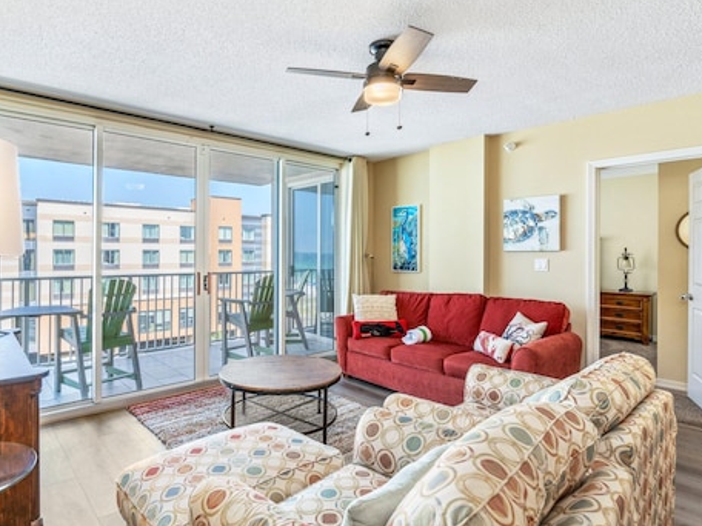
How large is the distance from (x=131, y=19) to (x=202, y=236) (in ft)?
6.93

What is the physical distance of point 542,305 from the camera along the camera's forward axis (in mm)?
3753

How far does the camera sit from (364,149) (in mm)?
4921

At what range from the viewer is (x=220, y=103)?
10.8ft

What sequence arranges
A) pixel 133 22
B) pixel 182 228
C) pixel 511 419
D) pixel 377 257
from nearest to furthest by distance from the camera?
pixel 511 419
pixel 133 22
pixel 182 228
pixel 377 257

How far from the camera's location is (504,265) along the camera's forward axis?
14.5 feet

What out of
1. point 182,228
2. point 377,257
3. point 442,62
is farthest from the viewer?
point 377,257

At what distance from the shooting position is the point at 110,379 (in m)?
3.67

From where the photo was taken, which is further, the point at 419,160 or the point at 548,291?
the point at 419,160

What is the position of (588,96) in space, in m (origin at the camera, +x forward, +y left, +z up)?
(3.32, -1.76, 1.26)

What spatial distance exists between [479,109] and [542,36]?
1190 mm

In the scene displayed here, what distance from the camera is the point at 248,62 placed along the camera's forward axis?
2584 mm

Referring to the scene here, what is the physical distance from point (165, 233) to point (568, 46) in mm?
3412

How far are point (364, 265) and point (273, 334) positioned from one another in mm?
1390

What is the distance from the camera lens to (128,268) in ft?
12.1

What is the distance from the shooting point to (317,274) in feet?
17.1

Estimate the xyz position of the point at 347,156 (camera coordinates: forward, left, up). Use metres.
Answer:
(5.16, 0.06, 1.30)

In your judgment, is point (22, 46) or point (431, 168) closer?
point (22, 46)

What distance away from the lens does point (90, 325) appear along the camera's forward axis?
3386 millimetres

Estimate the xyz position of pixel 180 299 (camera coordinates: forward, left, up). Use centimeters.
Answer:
(428, 174, -36)

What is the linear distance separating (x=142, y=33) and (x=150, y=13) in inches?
8.6

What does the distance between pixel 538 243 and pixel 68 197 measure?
162 inches

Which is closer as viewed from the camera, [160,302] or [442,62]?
[442,62]
